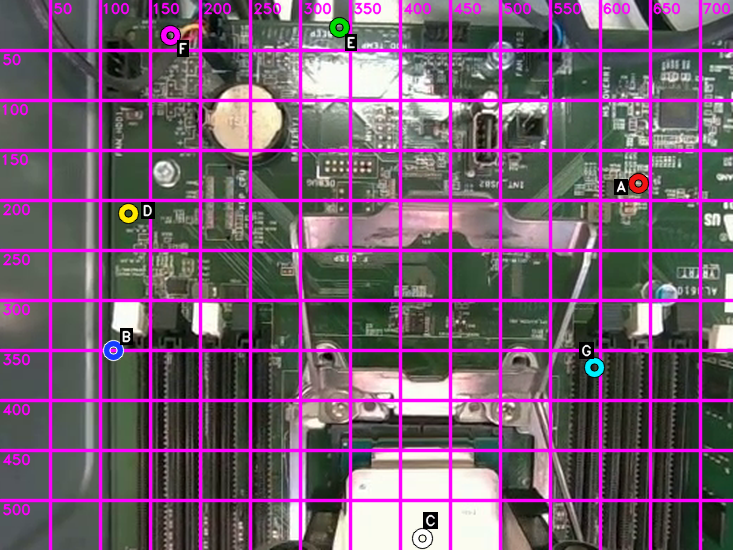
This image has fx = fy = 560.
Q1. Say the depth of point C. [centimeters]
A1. approx. 14.5 centimetres

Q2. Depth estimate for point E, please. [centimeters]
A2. approx. 16.3 centimetres

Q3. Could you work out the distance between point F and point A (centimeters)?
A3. approx. 14.2 centimetres

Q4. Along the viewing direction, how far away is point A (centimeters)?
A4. approx. 15.9 centimetres

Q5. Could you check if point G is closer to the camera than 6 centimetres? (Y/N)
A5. N

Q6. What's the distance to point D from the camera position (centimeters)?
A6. approx. 16.4 centimetres

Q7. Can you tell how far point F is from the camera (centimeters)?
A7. approx. 16.4 centimetres

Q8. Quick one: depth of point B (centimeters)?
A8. approx. 16.3 centimetres

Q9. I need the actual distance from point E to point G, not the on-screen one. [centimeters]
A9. approx. 12.2 centimetres

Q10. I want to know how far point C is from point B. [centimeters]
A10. approx. 10.2 centimetres

